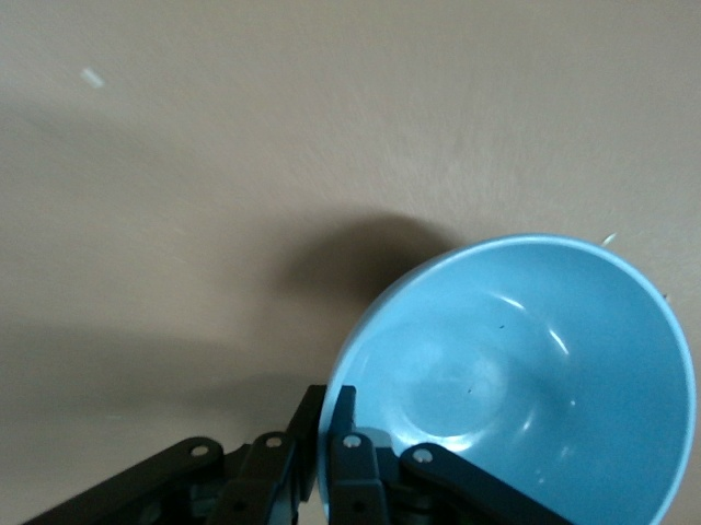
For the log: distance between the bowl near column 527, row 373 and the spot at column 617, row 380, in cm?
3.3

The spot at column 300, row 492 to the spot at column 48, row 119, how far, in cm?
14.1

